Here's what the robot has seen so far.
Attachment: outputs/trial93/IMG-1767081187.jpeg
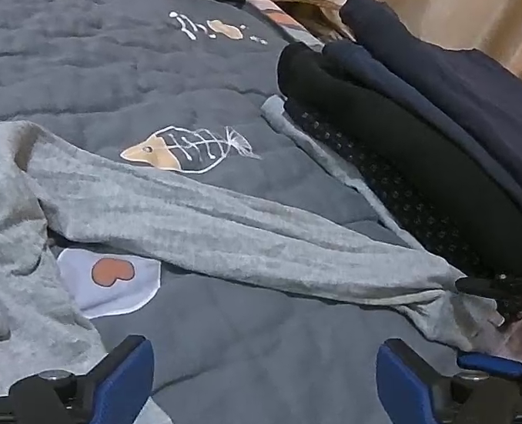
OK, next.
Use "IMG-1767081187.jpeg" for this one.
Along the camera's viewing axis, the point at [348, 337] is 35.7 cm out.
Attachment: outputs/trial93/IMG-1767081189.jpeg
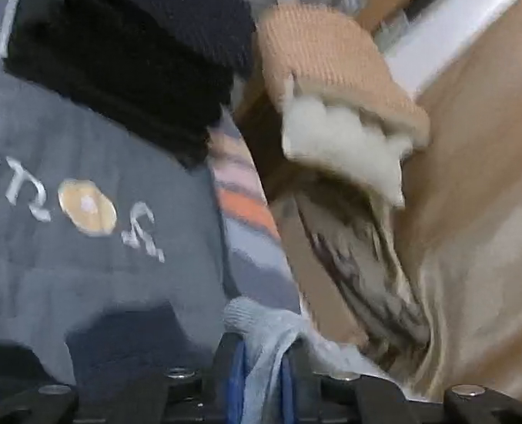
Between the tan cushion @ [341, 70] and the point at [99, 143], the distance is 84.8 cm.
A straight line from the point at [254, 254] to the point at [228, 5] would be 26.2 cm long.
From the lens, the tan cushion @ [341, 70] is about 126.2 cm away.
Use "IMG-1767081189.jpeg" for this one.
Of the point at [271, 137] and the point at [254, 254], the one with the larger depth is the point at [271, 137].
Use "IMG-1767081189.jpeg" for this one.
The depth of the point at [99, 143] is 52.6 cm.
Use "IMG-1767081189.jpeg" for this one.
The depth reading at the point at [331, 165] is 120.3 cm.
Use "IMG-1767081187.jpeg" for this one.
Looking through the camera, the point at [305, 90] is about 54.3 cm away.
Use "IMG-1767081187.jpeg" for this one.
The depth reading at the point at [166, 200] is 38.1 cm.
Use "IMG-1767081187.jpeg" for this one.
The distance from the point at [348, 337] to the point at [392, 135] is 20.0 cm.
